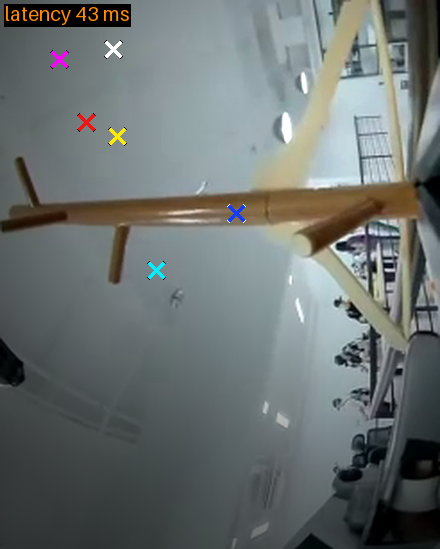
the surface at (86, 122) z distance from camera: 7.0 ft
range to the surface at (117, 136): 7.9 ft
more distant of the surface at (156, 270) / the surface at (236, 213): The surface at (156, 270)
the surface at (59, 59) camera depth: 5.7 ft
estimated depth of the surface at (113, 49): 6.6 ft
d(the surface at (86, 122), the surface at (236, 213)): 8.5 ft
